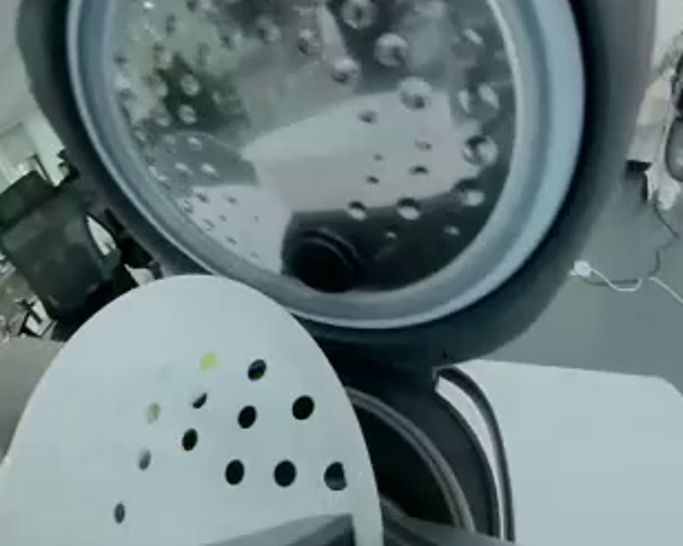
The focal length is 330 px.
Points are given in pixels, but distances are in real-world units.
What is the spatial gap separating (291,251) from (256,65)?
0.097 meters

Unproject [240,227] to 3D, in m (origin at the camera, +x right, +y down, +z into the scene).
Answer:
(-0.058, -0.027, 0.196)

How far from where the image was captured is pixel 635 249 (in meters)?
1.596

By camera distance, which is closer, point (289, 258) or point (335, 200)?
point (335, 200)

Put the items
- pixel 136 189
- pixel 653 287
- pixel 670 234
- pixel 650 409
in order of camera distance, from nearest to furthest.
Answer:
pixel 136 189 → pixel 650 409 → pixel 653 287 → pixel 670 234

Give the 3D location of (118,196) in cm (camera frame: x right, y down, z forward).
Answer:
(-13.6, -5.2, 19.3)

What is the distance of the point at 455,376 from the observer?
227 mm

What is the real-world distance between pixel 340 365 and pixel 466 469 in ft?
0.365

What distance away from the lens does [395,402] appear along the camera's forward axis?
20.2 centimetres

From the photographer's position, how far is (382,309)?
189mm

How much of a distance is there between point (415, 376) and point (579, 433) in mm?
275

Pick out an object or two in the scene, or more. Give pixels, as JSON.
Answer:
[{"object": "tray", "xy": [167, 431]}]

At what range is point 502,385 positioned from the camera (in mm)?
381

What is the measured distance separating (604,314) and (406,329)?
1603 mm

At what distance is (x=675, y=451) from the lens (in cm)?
24.2

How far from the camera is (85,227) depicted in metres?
1.571

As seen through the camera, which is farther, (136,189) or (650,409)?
(650,409)

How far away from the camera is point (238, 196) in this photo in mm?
174
